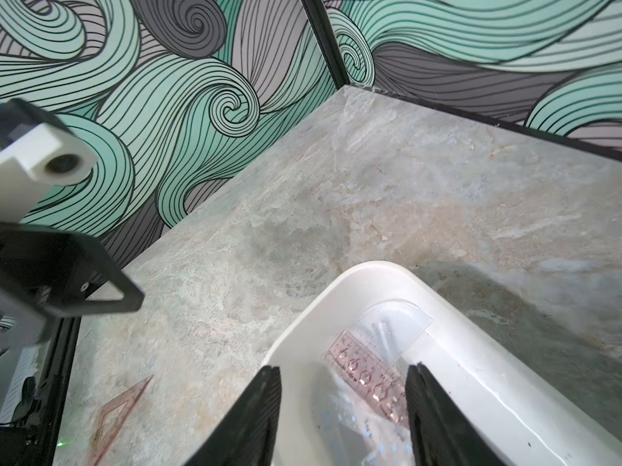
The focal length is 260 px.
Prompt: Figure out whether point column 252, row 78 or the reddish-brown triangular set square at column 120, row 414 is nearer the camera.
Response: The reddish-brown triangular set square at column 120, row 414 is closer.

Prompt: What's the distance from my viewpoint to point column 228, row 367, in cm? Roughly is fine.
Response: 32 centimetres from the camera.

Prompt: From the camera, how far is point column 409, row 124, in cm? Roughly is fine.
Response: 39 centimetres from the camera.

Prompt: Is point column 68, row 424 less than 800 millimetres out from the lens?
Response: yes

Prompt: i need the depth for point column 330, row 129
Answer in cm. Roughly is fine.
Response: That's 50 centimetres.

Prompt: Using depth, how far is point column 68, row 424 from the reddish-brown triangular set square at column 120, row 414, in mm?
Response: Estimated: 109 millimetres.

